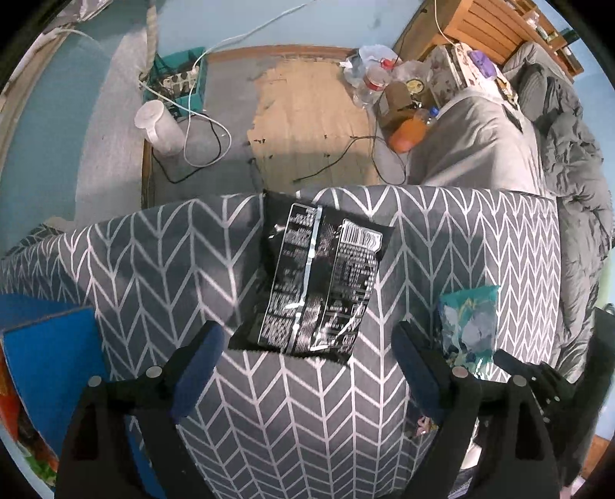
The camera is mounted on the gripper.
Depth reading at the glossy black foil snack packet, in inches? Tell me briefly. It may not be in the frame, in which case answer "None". The depth is 5.6 inches.
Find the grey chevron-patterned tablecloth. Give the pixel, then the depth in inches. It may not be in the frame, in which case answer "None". (162, 269), 6.2 inches
